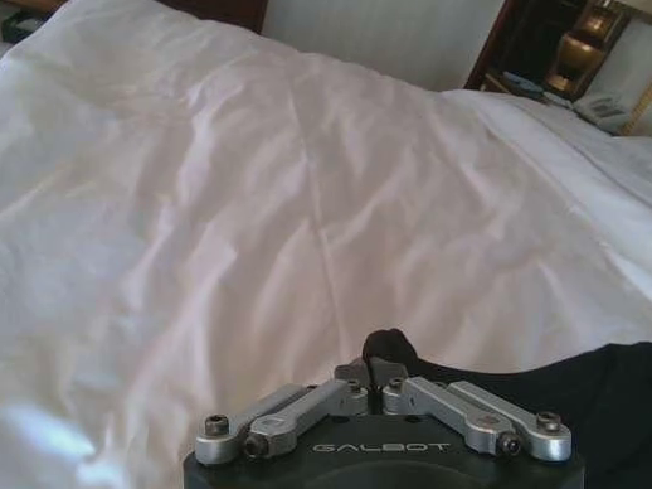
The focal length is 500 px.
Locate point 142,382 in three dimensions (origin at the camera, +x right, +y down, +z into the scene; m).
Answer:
(-0.152, 0.114, 0.411)

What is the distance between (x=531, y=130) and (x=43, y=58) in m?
1.11

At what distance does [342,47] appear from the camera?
3.33 m

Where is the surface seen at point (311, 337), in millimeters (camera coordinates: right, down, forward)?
(-14, 94, 499)

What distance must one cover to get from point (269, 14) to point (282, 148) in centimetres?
266.4

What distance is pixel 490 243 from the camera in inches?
30.99

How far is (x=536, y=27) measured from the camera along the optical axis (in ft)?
10.36

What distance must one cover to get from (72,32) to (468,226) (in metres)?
0.81

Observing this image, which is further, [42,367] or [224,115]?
[224,115]

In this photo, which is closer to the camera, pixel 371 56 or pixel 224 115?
pixel 224 115

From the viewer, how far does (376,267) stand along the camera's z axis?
25.08 inches

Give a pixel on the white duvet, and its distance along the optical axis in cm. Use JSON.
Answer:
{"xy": [249, 202], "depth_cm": 66.5}

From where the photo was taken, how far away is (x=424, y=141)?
1.10m

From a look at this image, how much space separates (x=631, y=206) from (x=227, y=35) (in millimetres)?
989

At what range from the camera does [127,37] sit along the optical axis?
3.411 ft

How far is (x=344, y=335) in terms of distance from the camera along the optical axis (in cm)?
51.5

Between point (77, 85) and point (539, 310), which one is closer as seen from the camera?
point (539, 310)

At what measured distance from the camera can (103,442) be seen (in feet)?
1.18
